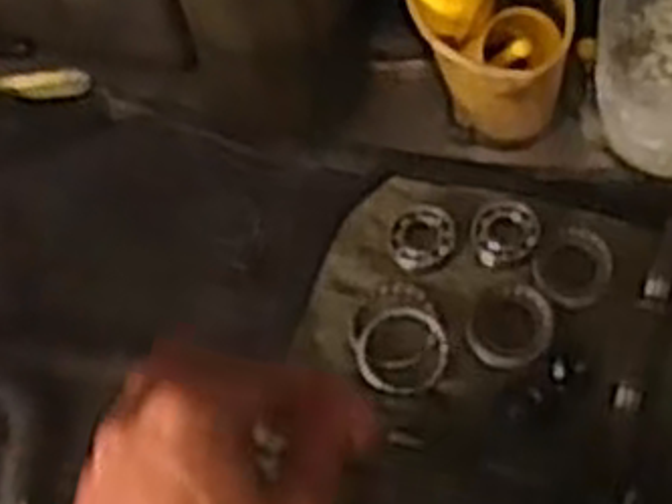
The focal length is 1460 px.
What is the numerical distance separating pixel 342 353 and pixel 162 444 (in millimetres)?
189

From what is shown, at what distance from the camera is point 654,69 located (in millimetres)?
675

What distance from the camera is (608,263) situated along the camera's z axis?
0.64 metres

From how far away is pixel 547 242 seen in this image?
2.127 ft

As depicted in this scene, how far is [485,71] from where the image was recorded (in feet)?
2.07

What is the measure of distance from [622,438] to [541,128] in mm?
156

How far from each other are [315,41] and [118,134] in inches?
4.81

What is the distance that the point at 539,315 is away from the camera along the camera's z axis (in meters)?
0.63

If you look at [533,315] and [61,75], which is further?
[61,75]

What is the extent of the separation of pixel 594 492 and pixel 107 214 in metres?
0.26

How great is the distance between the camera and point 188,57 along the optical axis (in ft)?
2.26

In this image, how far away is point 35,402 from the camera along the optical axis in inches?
25.67

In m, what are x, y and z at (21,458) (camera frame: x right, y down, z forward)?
(-0.130, 0.085, 0.635)

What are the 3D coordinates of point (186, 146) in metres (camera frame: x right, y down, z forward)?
(-0.070, -0.050, 0.702)

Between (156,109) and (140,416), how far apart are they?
268mm

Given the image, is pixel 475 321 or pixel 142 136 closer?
pixel 475 321

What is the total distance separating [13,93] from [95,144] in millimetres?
45

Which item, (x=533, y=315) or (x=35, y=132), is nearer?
(x=533, y=315)

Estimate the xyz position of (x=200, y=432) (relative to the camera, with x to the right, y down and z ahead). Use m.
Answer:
(-0.041, 0.055, 0.459)

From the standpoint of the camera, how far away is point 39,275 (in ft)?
2.26

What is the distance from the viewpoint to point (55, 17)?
69.5 cm
